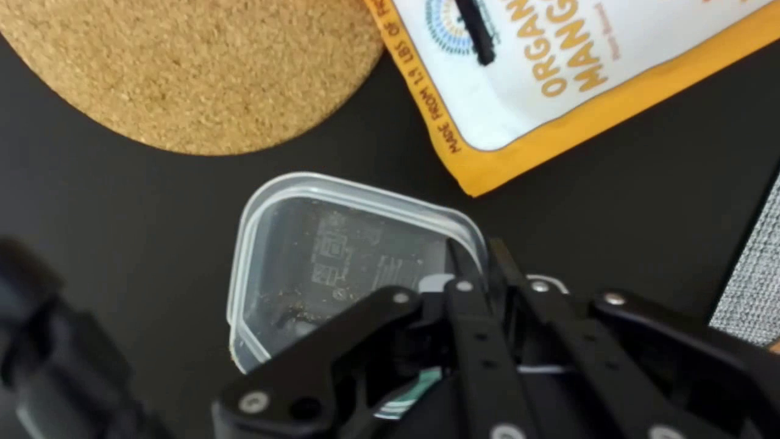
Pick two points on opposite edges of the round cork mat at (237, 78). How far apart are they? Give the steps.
Physical span ≈ 14.8 cm
Edge pixels: (39, 78), (365, 78)
Span in pixels = 365 - 39 = 326 px
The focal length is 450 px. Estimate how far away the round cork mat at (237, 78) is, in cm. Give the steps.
Distance from the camera = focal length · physical span / span in pixels = 450 · 14.8 / 326 = 20.4 cm
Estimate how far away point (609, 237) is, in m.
0.211
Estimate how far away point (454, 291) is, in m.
0.126
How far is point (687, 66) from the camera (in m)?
0.179
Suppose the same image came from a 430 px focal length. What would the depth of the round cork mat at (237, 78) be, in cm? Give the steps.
Distance from the camera = focal length · physical span / span in pixels = 430 · 14.8 / 326 = 19.5 cm
